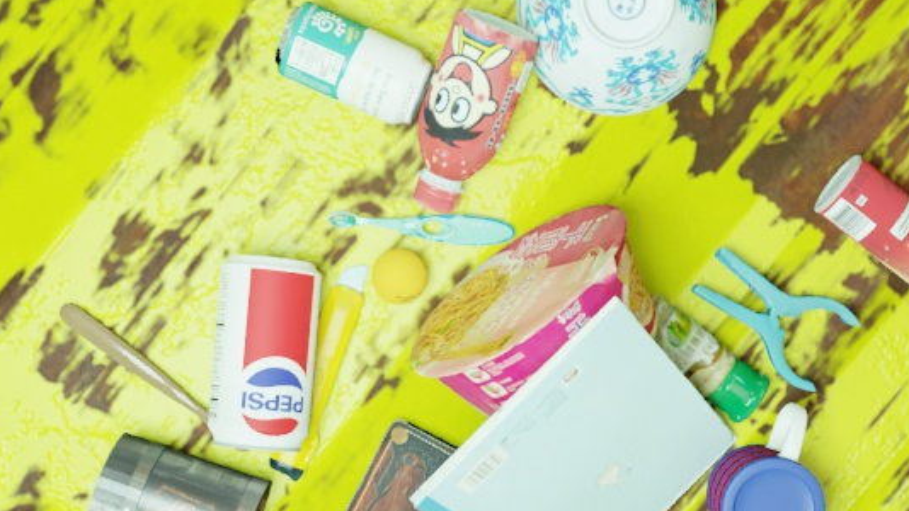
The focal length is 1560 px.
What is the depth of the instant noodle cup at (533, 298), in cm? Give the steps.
Edges: (412, 368), (631, 255)
Physical size ≈ 17.0 cm
Apparent size = √((631 − 412)² + (368 − 255)²) = 246 px
Depth = focal length × physical size / apparent size = 1560 × 17.0 / 246 = 107.8 cm
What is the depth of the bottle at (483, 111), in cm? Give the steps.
Edges: (502, 19), (424, 207)
Physical size ≈ 14.2 cm
Apparent size = √((502 − 424)² + (207 − 19)²) = 204 px
Depth = focal length × physical size / apparent size = 1560 × 14.2 / 204 = 108.6 cm
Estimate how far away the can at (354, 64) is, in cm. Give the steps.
Edges: (282, 35), (422, 94)
Physical size ≈ 10.6 cm
Apparent size = √((422 − 282)² + (94 − 35)²) = 152 px
Depth = focal length × physical size / apparent size = 1560 × 10.6 / 152 = 108.8 cm
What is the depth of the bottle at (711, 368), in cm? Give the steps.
Edges: (655, 321), (760, 405)
Physical size ≈ 9.9 cm
Apparent size = √((760 − 655)² + (405 − 321)²) = 134 px
Depth = focal length × physical size / apparent size = 1560 × 9.9 / 134 = 115.3 cm
